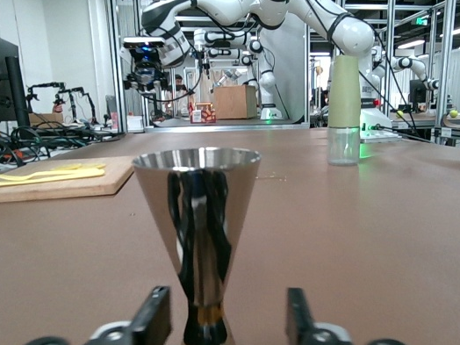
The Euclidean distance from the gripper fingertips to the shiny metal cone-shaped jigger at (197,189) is 7.9cm.
